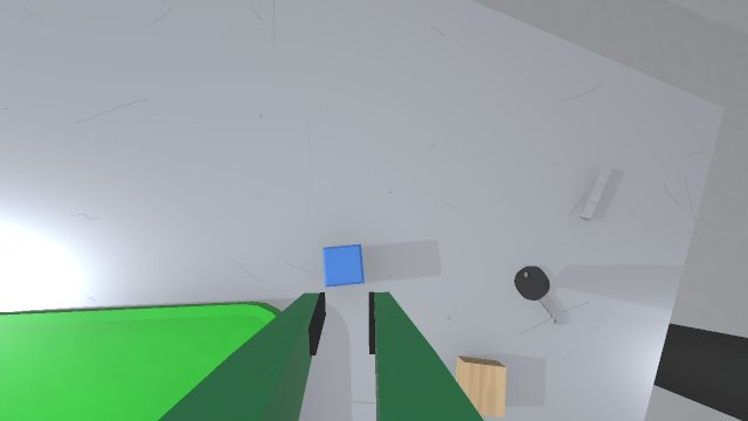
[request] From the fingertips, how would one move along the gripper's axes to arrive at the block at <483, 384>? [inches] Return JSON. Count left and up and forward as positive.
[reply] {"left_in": -3.0, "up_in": -2.7, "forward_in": 1.1}
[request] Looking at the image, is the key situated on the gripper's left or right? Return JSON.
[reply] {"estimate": "right"}
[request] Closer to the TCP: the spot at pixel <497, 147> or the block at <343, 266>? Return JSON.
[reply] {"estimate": "block at <343, 266>"}
